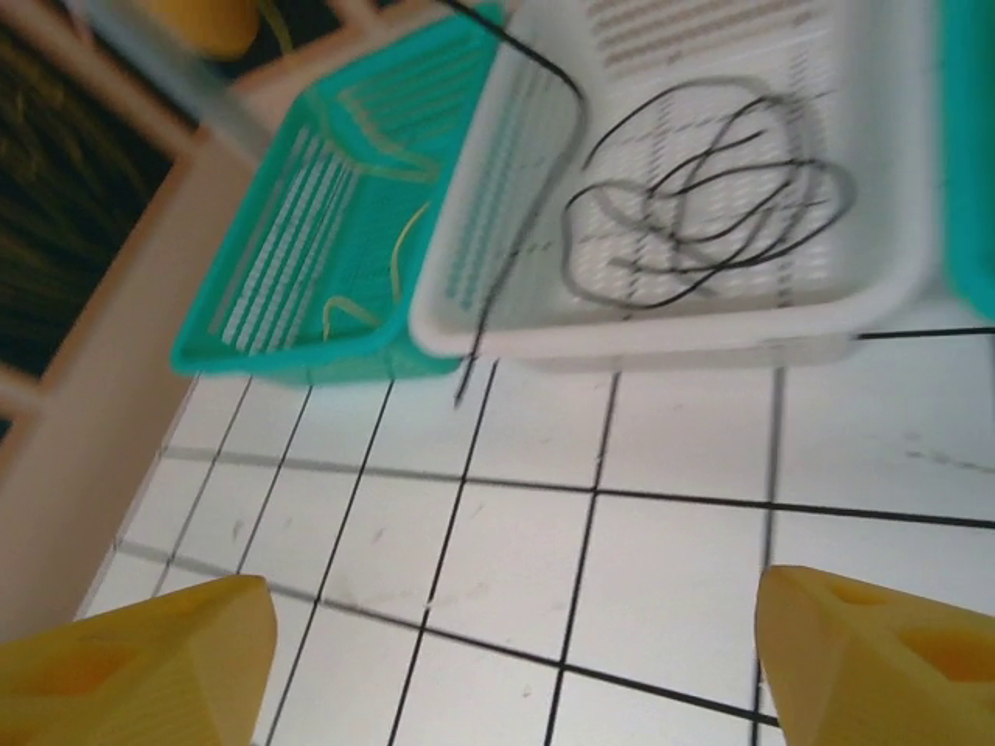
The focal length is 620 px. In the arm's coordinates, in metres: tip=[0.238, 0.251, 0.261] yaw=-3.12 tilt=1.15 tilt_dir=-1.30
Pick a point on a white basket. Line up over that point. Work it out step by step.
White basket: at (855, 58)
Going straight down, the gripper lands at: (796, 739)
Offset right in the picture ≈ 0.147 m
Offset up in the picture ≈ 0.369 m
Picture right, in the arm's axes = (cos(yaw), sin(yaw)) = (cos(-3.12), sin(-3.12)) = (-1.000, -0.022)
Picture up, in the arm's axes = (-sin(yaw), cos(yaw)) = (0.022, -1.000)
Move = offset right × picture right + offset up × picture up = 0.147 × (-1.000, -0.022) + 0.369 × (0.022, -1.000) = (-0.139, -0.372) m
New position = tip + move = (0.238, 0.251) + (-0.139, -0.372) = (0.099, -0.121) m
Distance to move = √((-0.139)² + (-0.372)²) = 0.397 m
Lined up before the move (within 0.02 m)? 0.397 ≥ 0.02, so no
